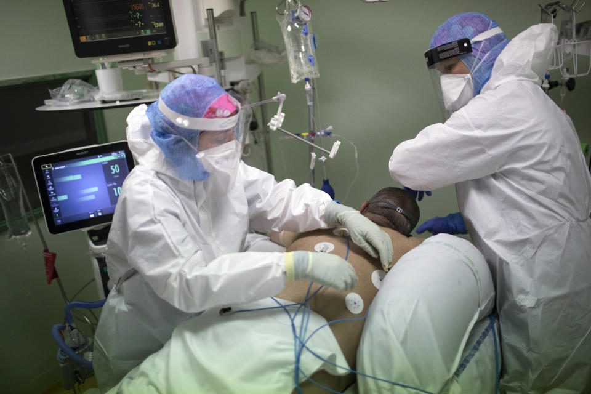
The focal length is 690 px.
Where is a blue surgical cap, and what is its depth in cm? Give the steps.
Position in the image: (186, 104)
Endpoints: (180, 175), (190, 74)
Span in pixels = √((190 − 180)² + (175 − 74)²) = 101 px
Actual span ≈ 25.4 cm
Depth = focal length × actual span ÷ span in pixels = 690 × 25.4 ÷ 101 = 173.5 cm
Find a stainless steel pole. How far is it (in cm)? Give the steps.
Position in the image: (261, 98)
Endpoints: (253, 11), (270, 172)
Span in pixels = √((270 − 253)² + (172 − 11)²) = 162 px
Actual span ≈ 64.0 cm
Depth = focal length × actual span ÷ span in pixels = 690 × 64.0 ÷ 162 = 272.6 cm
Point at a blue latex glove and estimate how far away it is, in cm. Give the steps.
Position in the image: (444, 225)
Endpoints: (417, 228), (465, 223)
Span in pixels = √((465 − 417)² + (228 − 223)²) = 48 px
Actual span ≈ 15.6 cm
Depth = focal length × actual span ÷ span in pixels = 690 × 15.6 ÷ 48 = 224.2 cm
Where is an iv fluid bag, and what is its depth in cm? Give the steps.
Position in the image: (298, 45)
Endpoints: (287, 2), (307, 77)
Span in pixels = √((307 − 287)² + (77 − 2)²) = 78 px
Actual span ≈ 26.2 cm
Depth = focal length × actual span ÷ span in pixels = 690 × 26.2 ÷ 78 = 231.8 cm
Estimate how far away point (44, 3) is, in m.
2.413
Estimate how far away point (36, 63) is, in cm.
239.9
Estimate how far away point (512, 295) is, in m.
1.781
